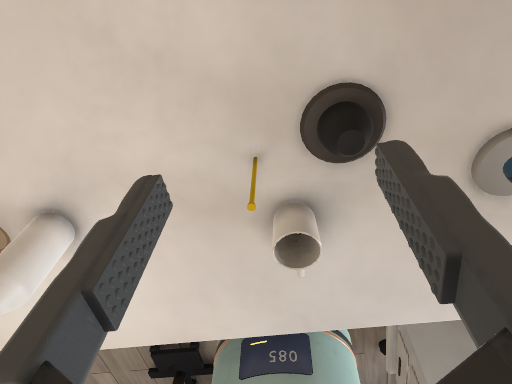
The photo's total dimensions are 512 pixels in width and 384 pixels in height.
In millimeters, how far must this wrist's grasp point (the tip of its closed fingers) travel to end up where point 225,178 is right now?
372

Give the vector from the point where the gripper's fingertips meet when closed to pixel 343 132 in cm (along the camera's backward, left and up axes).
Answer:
(-26.4, -9.5, 6.2)

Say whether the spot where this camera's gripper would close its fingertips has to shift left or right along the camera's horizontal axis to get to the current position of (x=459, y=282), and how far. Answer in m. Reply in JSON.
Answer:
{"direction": "right", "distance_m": 0.040}

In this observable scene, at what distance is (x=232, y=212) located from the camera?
0.534 m

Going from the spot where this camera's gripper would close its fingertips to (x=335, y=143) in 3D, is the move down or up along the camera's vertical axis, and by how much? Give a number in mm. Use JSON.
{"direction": "up", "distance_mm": 51}

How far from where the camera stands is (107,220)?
110 mm

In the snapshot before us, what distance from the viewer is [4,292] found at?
0.430m

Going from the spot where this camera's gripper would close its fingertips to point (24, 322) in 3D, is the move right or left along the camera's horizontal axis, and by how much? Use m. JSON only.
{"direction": "left", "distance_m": 0.056}

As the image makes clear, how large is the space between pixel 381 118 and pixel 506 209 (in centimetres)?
25.2

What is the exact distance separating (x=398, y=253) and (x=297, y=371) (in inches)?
11.95

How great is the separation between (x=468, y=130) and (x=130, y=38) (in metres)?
0.435

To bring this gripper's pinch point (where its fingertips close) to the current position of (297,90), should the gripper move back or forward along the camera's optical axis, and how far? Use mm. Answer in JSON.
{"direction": "forward", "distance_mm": 298}

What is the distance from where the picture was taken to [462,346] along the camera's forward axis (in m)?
1.546

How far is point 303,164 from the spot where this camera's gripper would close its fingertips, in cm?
35.9

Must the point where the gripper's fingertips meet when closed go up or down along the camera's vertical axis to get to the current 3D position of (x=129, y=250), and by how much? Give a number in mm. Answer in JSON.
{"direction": "down", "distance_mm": 23}

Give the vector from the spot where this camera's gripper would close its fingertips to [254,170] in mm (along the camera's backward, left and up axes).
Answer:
(-314, 6, 22)

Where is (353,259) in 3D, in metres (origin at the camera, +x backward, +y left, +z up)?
(-0.575, -0.160, -0.111)

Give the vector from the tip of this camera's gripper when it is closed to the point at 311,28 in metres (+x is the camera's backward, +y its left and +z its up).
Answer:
(-0.261, -0.058, 0.179)

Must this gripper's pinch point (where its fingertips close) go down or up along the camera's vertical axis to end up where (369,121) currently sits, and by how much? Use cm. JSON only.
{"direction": "up", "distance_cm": 7.8}

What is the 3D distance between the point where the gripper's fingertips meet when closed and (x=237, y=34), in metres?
0.320
